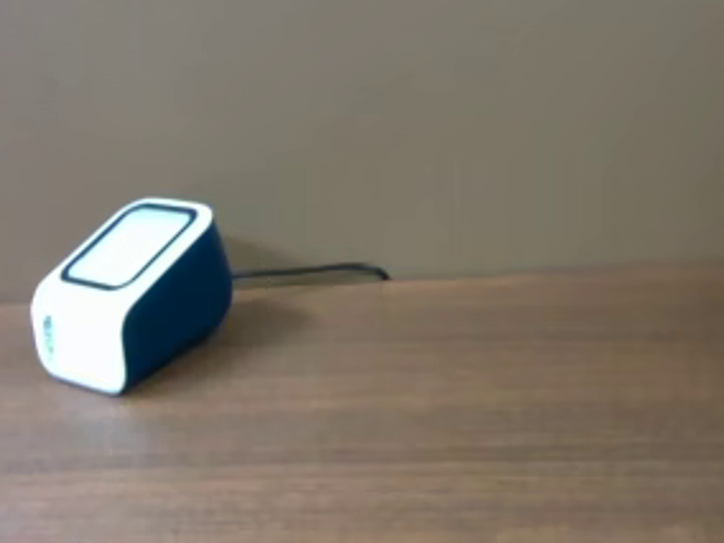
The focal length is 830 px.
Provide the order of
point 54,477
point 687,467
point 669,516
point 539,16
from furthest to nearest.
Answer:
1. point 539,16
2. point 54,477
3. point 687,467
4. point 669,516

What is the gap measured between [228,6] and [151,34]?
61mm

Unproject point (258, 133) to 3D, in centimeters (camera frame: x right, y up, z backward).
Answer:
(-7.2, 10.1, -62.7)

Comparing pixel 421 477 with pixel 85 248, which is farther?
pixel 85 248

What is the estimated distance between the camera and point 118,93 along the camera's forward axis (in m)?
0.636

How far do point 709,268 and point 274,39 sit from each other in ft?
1.158

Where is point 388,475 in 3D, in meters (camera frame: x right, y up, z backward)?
(0.015, -0.105, -0.426)

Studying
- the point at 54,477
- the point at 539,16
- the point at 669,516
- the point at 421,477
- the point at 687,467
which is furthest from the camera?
the point at 539,16

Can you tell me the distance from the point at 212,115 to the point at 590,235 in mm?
291

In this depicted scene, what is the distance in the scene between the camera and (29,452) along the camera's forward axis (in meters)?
0.505

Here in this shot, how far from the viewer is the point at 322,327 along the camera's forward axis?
59.7cm

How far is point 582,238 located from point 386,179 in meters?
0.153

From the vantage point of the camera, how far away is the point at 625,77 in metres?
0.550

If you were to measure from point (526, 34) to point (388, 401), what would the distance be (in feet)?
0.862

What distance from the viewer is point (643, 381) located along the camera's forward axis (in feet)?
1.524

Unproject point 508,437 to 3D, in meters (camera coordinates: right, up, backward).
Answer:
(0.080, -0.089, -0.437)

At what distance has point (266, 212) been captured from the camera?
0.654m

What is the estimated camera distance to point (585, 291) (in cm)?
58.2

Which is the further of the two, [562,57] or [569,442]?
[562,57]

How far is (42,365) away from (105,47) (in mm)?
228

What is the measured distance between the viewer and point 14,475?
1.591 ft

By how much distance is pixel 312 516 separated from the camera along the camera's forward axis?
0.407 m

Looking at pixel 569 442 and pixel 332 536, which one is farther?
pixel 569 442
